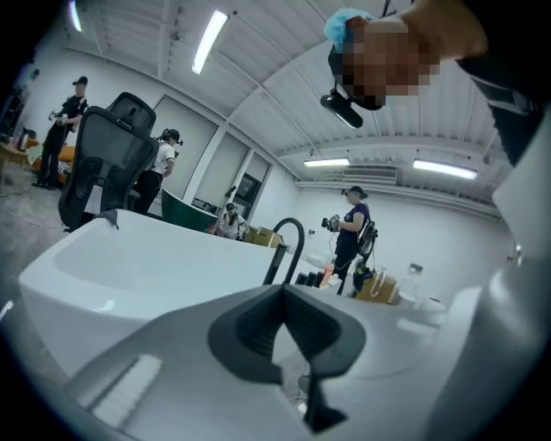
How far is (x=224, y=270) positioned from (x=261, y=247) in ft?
2.267

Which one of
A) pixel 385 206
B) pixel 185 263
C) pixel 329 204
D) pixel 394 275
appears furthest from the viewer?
pixel 329 204

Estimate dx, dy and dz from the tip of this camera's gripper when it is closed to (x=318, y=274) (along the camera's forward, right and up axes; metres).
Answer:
(0.544, 0.213, -0.240)

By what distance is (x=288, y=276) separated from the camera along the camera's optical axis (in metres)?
0.452

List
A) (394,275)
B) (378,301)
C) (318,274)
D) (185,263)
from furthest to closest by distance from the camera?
(394,275) > (378,301) > (318,274) > (185,263)

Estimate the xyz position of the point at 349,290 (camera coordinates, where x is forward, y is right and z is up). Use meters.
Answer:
(2.078, 1.349, -1.326)

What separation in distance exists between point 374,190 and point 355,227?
250.1cm

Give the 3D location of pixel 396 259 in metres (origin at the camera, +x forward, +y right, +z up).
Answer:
(2.190, 2.589, -0.867)

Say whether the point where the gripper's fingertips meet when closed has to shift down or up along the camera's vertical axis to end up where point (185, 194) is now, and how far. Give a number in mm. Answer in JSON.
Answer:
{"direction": "up", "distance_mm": 624}

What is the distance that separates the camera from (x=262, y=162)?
143.17 inches

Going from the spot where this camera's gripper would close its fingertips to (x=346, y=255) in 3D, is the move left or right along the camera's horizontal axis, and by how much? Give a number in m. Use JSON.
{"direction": "right", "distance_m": 0.716}

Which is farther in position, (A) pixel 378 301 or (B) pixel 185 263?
(A) pixel 378 301

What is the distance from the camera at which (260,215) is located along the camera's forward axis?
377.9 cm

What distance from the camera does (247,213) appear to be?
3.745 metres

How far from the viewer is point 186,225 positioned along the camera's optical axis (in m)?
2.040

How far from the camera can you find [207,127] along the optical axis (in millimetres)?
2463

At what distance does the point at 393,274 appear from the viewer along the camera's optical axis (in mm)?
2134

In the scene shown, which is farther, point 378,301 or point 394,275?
point 394,275

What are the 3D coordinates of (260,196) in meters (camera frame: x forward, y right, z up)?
(3.654, -0.499, 0.667)

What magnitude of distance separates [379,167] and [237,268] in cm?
319.3

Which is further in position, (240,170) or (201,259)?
(240,170)

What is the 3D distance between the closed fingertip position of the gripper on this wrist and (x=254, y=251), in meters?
0.921

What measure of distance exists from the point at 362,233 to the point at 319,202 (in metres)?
2.806

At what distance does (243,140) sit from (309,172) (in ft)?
7.317

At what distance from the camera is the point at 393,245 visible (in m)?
2.312

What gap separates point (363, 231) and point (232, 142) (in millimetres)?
3430

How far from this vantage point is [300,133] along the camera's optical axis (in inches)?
98.10
